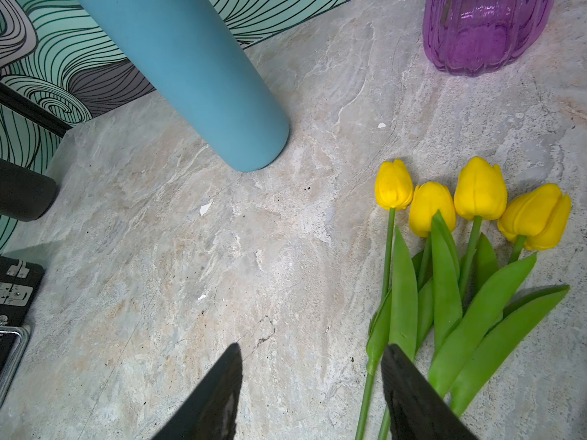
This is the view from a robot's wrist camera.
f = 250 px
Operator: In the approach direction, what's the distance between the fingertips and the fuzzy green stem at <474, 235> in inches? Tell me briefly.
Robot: 4.0 inches from the fingertips.
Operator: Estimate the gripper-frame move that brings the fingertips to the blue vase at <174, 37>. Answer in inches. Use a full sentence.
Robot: You'd move 4.5 inches to the left, 4.8 inches up and 7.2 inches forward.
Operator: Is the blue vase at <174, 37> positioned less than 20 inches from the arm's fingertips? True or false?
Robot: true
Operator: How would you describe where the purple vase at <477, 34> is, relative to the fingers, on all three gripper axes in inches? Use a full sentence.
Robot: The purple vase at <477, 34> is 6.0 inches to the right, 5.0 inches up and 8.4 inches forward.
